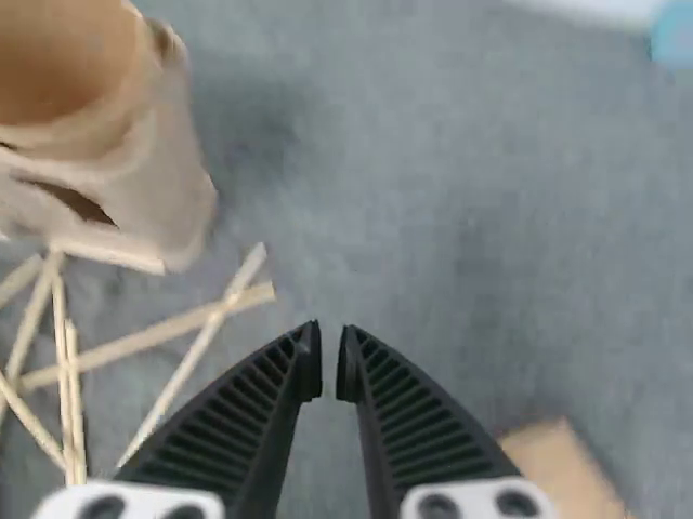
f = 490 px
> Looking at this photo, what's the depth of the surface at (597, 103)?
Roughly 403 millimetres.
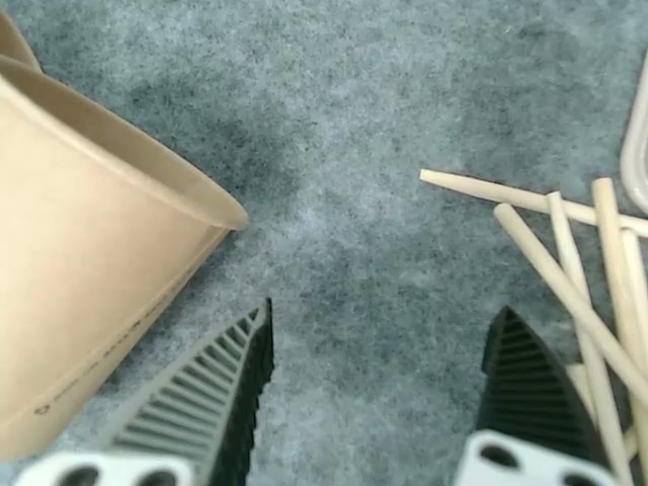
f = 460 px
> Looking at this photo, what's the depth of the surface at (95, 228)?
Roughly 90 millimetres.
